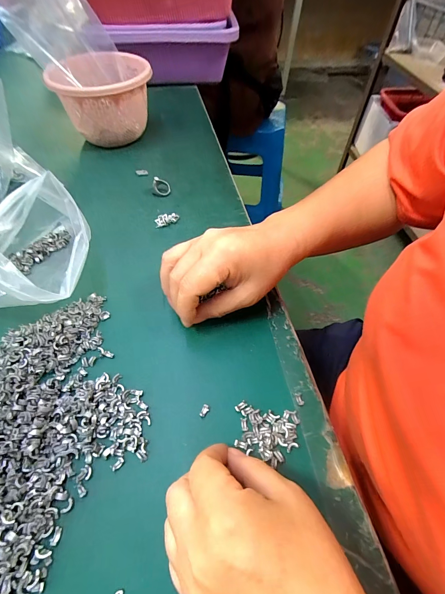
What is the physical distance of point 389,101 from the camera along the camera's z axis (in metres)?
1.261

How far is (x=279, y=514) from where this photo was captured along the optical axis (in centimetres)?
13.4

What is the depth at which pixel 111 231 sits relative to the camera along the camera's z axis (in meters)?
0.357

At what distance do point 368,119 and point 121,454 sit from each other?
63.38 inches

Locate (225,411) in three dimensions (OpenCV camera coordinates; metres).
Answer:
(0.002, 0.093, 0.226)

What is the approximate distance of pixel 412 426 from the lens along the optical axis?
6.65 inches

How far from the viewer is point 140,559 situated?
16.8 centimetres

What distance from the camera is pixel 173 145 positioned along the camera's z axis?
1.625 ft

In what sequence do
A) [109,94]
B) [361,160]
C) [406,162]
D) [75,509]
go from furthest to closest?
[109,94] → [361,160] → [406,162] → [75,509]

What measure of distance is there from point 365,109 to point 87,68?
1321 millimetres

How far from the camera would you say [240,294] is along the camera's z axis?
0.816 ft

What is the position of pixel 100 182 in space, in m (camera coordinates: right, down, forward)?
(-0.176, -0.162, 0.427)

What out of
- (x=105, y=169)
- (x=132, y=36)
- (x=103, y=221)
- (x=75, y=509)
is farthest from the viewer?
(x=132, y=36)

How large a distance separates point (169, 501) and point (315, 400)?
136 millimetres

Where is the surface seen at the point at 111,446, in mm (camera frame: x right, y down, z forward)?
(-83, 112, 207)

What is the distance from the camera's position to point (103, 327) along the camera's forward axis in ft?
0.900

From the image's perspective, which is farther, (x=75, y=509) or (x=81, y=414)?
(x=81, y=414)

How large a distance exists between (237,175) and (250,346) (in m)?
1.406

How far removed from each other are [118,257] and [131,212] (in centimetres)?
8.2

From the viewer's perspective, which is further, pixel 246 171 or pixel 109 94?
pixel 246 171

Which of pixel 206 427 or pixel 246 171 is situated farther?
pixel 246 171

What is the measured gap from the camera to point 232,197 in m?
0.406

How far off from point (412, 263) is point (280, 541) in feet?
0.597
